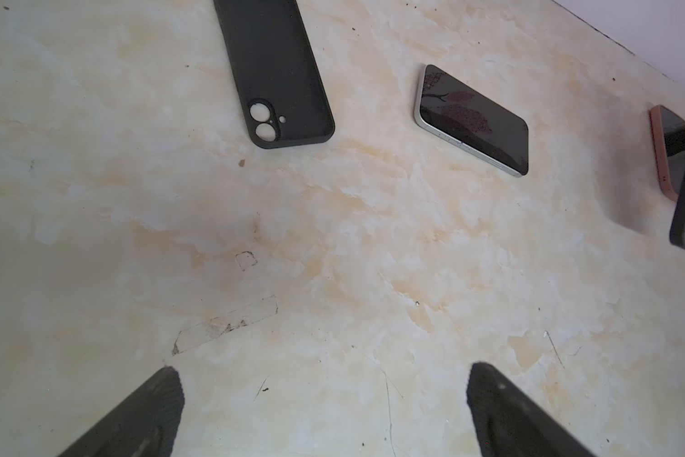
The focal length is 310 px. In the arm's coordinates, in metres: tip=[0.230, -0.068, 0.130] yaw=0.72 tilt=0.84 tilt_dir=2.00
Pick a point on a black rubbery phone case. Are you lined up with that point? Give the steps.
Black rubbery phone case: pixel (274, 67)
Going straight down, the gripper lands at: (263, 355)
Gap right in the picture ≈ -0.005 m, after correcting for the viewing angle (in raw pixels, the point is right of the landing spot)
Gap up in the picture ≈ 0.214 m
Picture right, in the arm's axes = (cos(yaw), sin(yaw)) = (cos(0.72), sin(0.72)) = (0.752, 0.659)
Picture up, in the arm's axes = (-sin(yaw), cos(yaw)) = (-0.659, 0.752)
Move = gap right · picture right + gap up · picture up = -0.005 · (0.752, 0.659) + 0.214 · (-0.659, 0.752) = (-0.145, 0.158) m
New position = tip + move = (0.230, -0.068) + (-0.145, 0.158) = (0.085, 0.090) m
Distance to move = √((-0.145)² + 0.158²) = 0.214 m
Lined up (within 0.02 m)? 0.214 ≥ 0.02, so no
